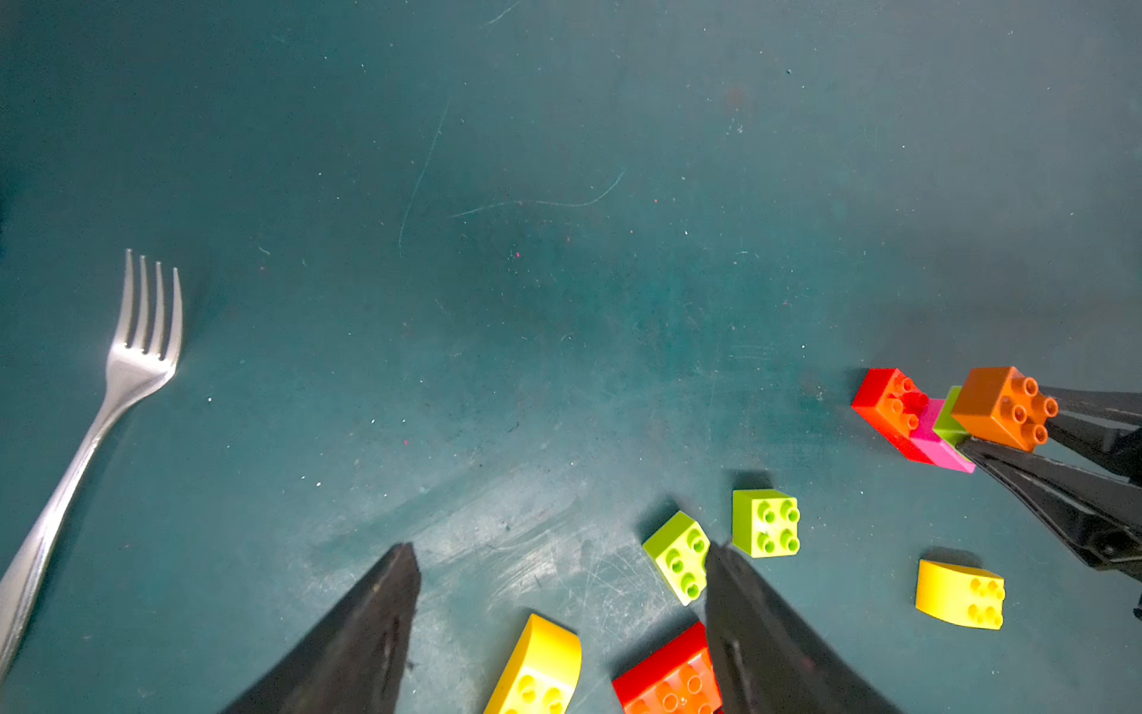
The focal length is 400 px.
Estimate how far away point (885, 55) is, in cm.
29.4
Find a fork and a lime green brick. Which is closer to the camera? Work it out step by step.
Fork: pixel (140, 370), depth ≈ 18.3 cm
Lime green brick: pixel (675, 546), depth ≈ 22.6 cm
Compare the depths: 18.3 < 22.6
Closer to the camera: fork
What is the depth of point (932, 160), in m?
0.30
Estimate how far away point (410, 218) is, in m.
0.22
